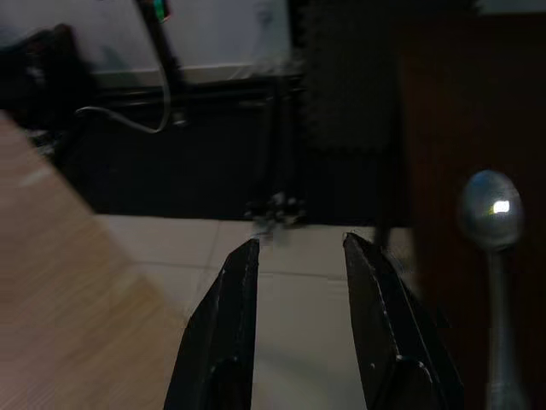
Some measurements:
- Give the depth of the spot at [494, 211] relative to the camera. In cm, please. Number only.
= 24.3
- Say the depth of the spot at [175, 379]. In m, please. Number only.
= 0.066
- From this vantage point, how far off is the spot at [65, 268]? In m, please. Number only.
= 0.284
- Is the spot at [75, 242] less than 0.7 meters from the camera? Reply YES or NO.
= YES
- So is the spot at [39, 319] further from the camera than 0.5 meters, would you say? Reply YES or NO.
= NO
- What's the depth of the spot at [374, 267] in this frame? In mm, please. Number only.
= 87
